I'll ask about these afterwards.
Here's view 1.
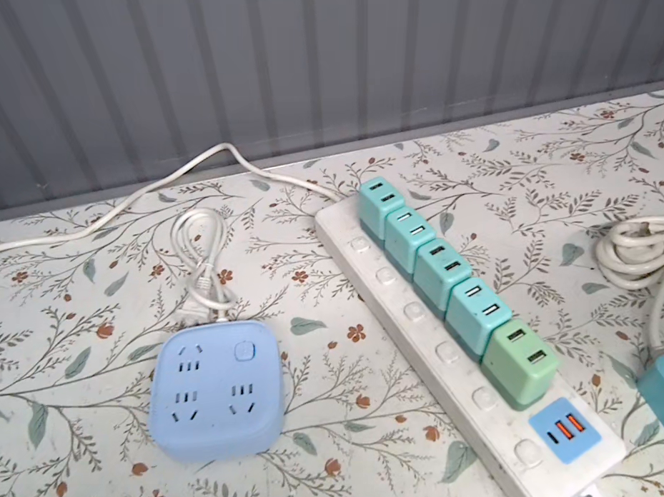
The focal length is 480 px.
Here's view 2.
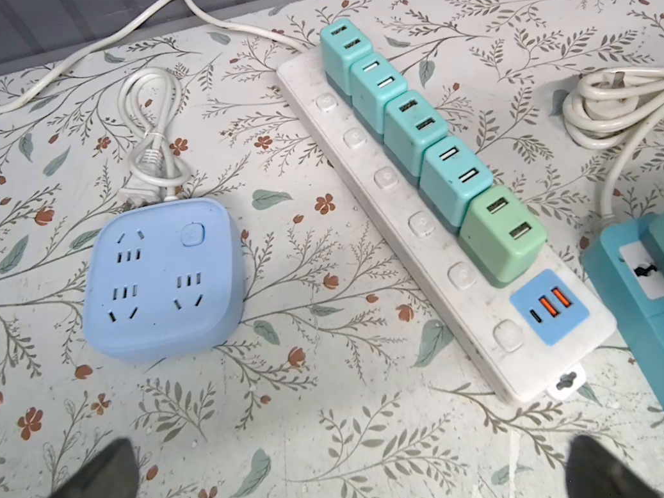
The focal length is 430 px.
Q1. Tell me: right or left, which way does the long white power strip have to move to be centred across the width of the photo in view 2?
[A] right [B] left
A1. [B]

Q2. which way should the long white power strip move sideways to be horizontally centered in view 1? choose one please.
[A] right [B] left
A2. [B]

